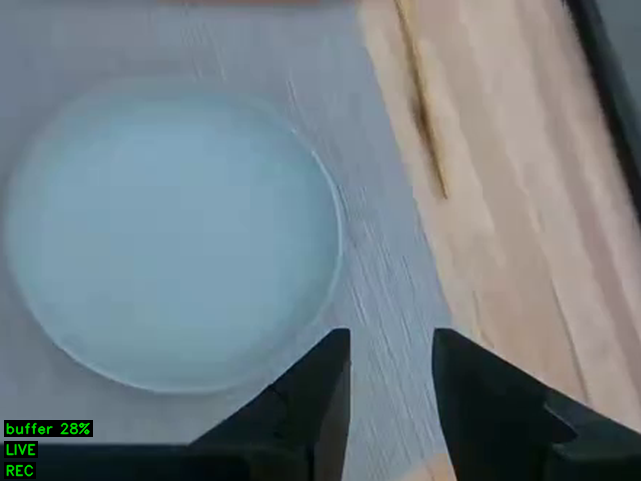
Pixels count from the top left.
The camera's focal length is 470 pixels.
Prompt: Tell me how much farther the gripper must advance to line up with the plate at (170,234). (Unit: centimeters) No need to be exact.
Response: 20

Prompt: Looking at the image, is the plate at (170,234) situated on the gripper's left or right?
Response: left

